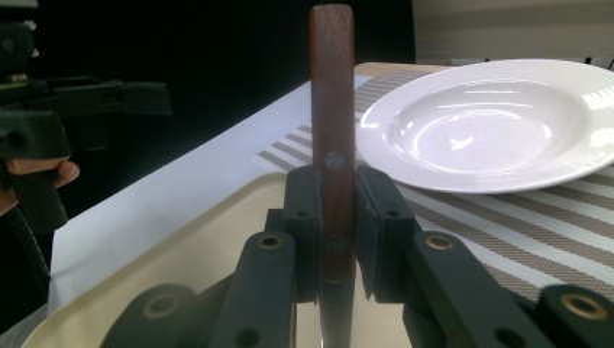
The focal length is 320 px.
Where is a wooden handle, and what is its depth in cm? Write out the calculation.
Location: (330, 19)
Endpoints: (313, 143), (354, 143)
Apparent span = 354 - 313 = 41 px
Physical span: about 1.1 cm
Depth = focal length * physical span / apparent span = 320 * 1.1 / 41 = 8.6 cm
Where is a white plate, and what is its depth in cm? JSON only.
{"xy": [495, 126], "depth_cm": 29.2}
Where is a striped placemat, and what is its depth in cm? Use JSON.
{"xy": [537, 234], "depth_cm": 20.0}
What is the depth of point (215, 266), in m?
0.269
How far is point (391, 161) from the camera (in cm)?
26.6
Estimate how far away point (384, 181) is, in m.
0.087
